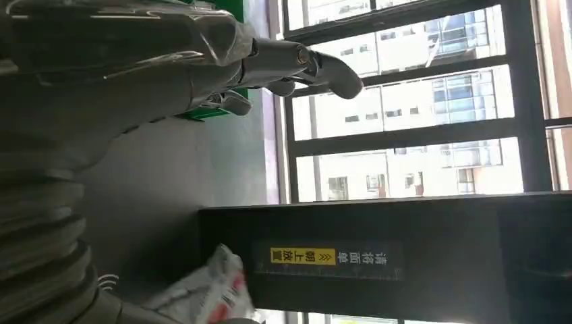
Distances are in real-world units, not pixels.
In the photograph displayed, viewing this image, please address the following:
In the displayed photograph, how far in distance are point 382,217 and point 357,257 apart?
6.1cm

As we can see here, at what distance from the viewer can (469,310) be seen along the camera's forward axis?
318 mm

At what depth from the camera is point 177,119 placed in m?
0.44

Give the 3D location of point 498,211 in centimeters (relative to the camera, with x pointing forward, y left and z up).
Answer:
(31.0, -22.5, -5.2)

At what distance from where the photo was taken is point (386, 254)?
0.35 m

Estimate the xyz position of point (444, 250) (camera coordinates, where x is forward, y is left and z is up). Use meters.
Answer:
(0.329, -0.176, -0.100)

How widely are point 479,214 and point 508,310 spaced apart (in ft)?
0.34

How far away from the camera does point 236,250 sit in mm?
426

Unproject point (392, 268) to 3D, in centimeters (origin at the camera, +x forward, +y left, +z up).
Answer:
(34.8, -12.3, -12.7)

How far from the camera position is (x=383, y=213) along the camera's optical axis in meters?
0.35

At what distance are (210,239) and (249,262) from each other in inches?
2.98

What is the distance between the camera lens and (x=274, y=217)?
408 mm

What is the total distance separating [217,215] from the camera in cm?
44.5

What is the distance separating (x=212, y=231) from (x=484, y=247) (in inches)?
14.17

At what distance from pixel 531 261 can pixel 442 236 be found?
85 mm

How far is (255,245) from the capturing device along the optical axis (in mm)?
415

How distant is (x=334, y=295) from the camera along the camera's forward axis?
370 millimetres

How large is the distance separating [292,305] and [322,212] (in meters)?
0.13
